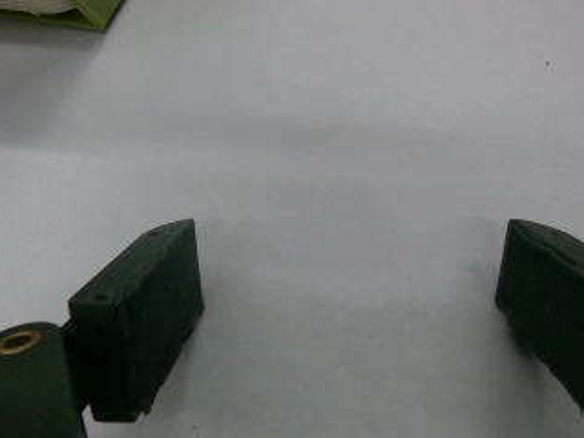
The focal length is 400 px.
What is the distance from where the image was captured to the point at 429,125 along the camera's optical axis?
128 millimetres

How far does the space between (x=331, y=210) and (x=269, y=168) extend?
0.024 m

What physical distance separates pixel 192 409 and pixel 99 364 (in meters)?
0.037

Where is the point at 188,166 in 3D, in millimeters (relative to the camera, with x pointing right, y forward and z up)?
(-31, 124, 16)

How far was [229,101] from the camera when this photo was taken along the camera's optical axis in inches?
5.37

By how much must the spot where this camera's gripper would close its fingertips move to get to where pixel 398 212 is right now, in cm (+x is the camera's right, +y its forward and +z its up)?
(1.5, 0.2, 0.8)

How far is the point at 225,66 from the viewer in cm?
14.4

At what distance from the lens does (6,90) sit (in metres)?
0.145

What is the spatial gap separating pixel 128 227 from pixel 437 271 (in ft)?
0.285

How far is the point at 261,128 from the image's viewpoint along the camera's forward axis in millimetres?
130

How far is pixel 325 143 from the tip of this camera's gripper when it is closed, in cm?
3.4

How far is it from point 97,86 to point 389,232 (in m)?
0.113

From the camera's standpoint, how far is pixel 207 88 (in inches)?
5.50

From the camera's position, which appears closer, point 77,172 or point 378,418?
point 378,418

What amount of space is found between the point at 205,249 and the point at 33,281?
4.6cm

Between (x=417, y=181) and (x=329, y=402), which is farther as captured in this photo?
(x=417, y=181)

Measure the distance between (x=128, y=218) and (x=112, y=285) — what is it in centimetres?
5.7

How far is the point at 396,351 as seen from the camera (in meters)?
0.096

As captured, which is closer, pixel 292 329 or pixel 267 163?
pixel 292 329

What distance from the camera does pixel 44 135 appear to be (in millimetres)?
134

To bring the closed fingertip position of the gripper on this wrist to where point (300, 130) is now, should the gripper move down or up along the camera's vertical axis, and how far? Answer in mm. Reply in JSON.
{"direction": "up", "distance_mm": 35}

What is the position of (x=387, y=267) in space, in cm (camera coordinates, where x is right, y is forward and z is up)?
(2.6, 10.6, -1.3)

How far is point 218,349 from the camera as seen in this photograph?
98 millimetres

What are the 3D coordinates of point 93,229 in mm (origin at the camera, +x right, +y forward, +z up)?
(-56, 116, -3)

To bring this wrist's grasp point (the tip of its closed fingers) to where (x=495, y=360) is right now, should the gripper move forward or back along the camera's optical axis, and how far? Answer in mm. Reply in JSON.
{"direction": "back", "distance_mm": 19}
